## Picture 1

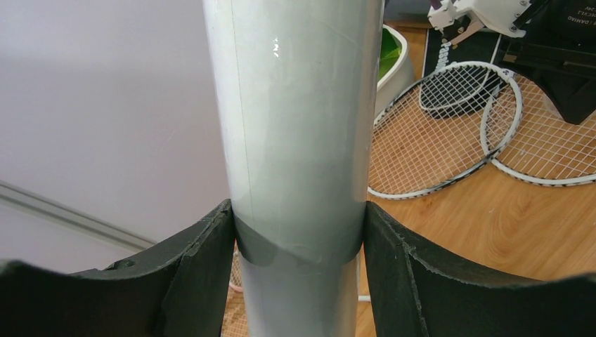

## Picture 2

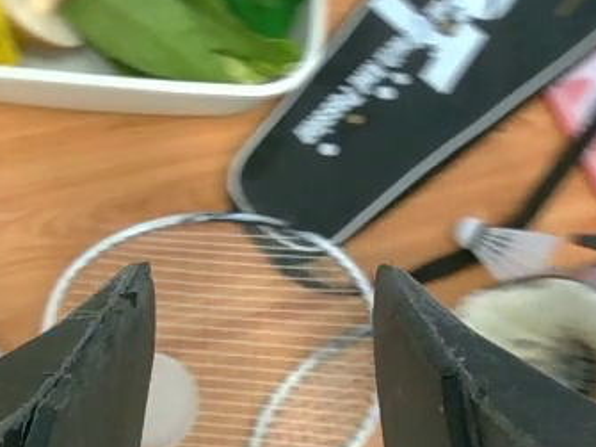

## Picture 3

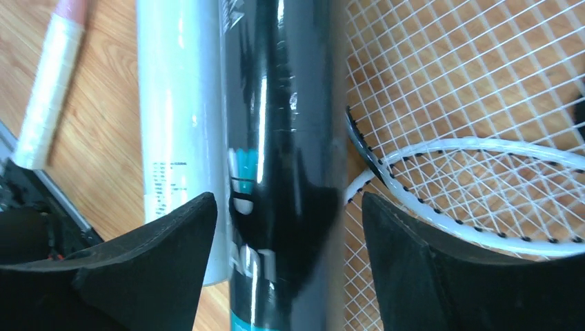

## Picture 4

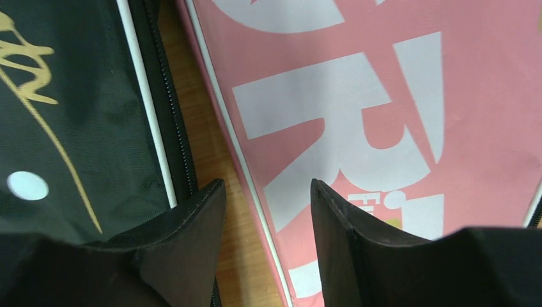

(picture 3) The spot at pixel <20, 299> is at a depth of 47 millimetres.
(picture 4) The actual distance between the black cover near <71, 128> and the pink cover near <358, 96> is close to 134 millimetres.
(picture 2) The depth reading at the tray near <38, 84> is 511 millimetres.
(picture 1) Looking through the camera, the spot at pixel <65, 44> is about 557 millimetres away.
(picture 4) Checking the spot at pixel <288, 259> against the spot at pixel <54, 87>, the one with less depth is the spot at pixel <54, 87>.
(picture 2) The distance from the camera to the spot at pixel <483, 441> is 77 millimetres.
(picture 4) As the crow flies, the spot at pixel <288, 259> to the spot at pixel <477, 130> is 133 millimetres.
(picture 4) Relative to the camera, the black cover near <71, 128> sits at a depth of 118 millimetres.
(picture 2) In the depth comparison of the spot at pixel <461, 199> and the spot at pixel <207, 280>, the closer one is the spot at pixel <207, 280>.
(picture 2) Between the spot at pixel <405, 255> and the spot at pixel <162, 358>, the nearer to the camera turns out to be the spot at pixel <162, 358>.
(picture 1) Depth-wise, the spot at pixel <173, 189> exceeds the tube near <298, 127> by 629 millimetres.
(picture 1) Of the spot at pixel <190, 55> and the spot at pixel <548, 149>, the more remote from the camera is the spot at pixel <190, 55>.
